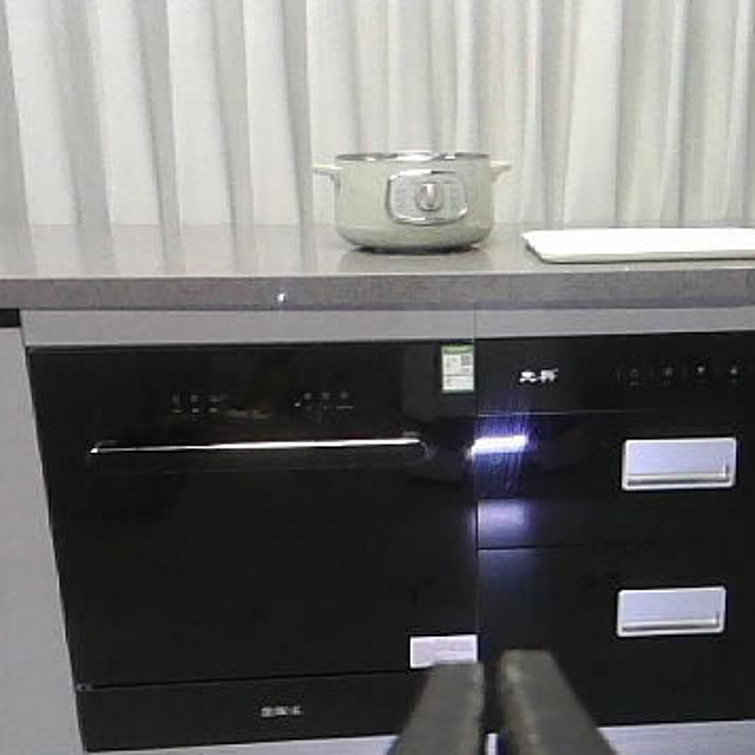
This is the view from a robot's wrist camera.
- What is the maximum extent of the pot near x=396, y=199 in m? Roughly is fine.
- 0.2 m.
- How far off is the pot near x=396, y=199 from whoever took this picture in m? Roughly is fine.
- 1.5 m.
- is the pot near x=396, y=199 thinner than 0.05 m across
- No.
